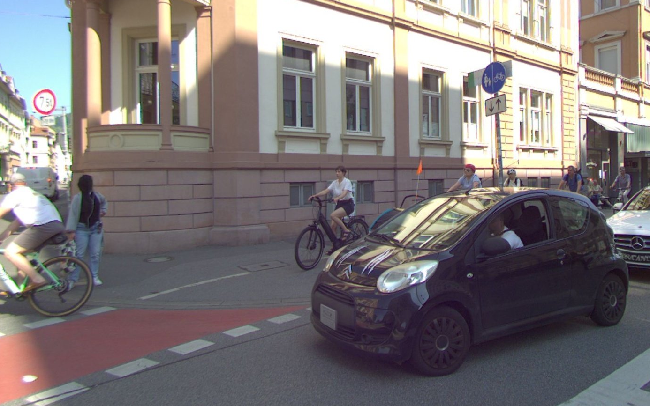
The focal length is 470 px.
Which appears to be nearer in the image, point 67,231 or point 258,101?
point 67,231

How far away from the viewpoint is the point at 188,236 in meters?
10.1

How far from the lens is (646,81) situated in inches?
942

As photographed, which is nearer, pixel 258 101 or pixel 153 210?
pixel 153 210

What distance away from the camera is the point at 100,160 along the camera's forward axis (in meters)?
9.81

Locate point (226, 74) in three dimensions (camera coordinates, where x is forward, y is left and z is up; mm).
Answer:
(10399, 2179, 2756)

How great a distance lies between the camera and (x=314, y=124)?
11.9m

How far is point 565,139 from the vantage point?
19.1 metres

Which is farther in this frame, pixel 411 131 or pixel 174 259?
pixel 411 131

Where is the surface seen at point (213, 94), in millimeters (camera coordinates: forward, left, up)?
(10562, 2495, 2349)

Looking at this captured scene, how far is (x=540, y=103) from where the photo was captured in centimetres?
1829

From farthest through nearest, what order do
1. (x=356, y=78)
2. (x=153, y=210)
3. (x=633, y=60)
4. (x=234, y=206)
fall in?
(x=633, y=60)
(x=356, y=78)
(x=234, y=206)
(x=153, y=210)

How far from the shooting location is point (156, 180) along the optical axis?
9.76 m

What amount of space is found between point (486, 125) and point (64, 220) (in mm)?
13504

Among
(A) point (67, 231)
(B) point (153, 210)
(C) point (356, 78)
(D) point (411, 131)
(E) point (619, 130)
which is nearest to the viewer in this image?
(A) point (67, 231)

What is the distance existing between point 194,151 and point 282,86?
2.60 m

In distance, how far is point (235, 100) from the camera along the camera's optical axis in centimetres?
1037

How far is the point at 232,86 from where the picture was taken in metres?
10.4

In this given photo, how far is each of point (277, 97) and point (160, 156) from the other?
117 inches

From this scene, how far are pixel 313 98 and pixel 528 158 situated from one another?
9950 mm

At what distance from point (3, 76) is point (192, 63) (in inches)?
2490

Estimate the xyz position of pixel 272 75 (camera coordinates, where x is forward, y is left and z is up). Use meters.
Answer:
(10.94, 1.23, 2.90)

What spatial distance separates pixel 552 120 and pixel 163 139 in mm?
15619
